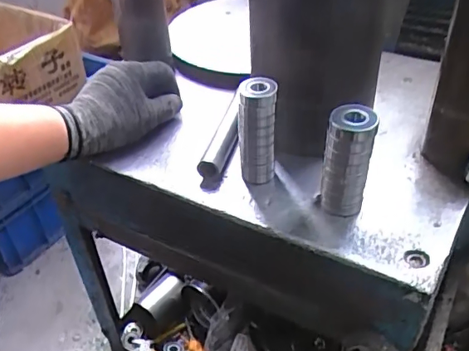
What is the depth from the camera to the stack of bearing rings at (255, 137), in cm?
46.3
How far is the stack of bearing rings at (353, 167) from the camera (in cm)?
42.3
